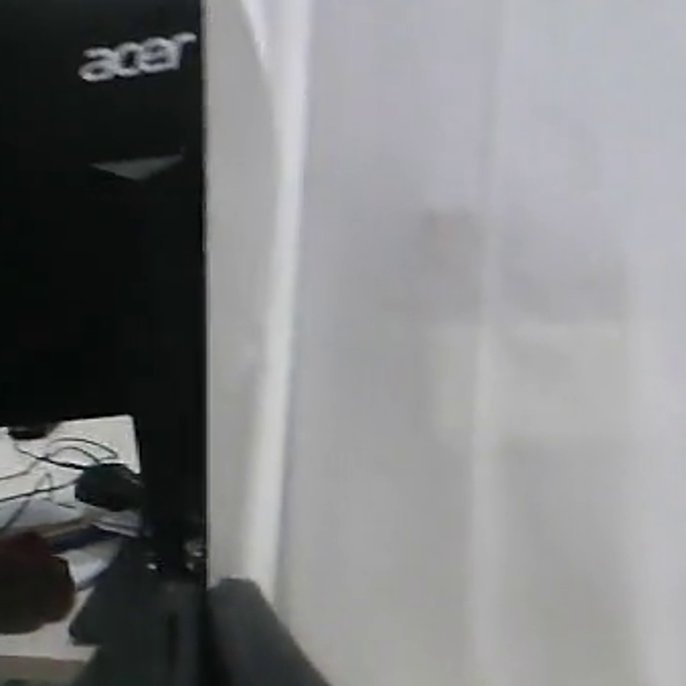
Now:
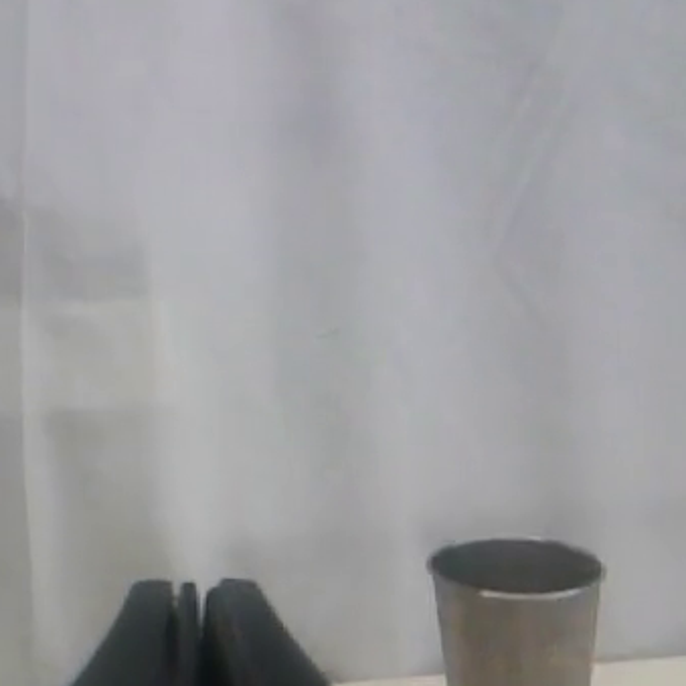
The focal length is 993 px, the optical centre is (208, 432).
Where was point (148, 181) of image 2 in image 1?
[644, 184]
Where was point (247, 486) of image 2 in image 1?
out of view
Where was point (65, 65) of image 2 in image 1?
[553, 56]
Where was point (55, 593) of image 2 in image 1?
[495, 615]
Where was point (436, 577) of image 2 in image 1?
out of view
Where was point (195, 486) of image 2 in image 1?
[667, 524]
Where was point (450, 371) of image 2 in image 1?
out of view
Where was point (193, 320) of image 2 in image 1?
[684, 343]
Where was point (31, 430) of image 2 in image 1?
[481, 453]
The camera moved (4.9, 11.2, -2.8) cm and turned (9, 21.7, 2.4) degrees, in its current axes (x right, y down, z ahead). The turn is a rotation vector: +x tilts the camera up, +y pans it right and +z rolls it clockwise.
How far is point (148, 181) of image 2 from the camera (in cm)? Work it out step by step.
Match in image 1: (644, 184)
Lens distortion: small
Without the rotation = (644, 184) rotated by (-9, -21.7, -2.4) degrees = (230, 351)
Parallax in y = 351 - 181 = 170 px
Pixels from centre = 351 - 432 = -81 px
Depth = (focal length * move down - pixels from centre * move ahead) / parallax = (993 * 11.2 - (-81) * (-2.8)) / 170 = (11121.6 - 226.8) / 170 = 10894.8 / 170 = 64.1 cm
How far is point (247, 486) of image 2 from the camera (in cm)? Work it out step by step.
Match in image 1: out of view, so can't triangulate
Estimated depth ≈ 68.5 cm
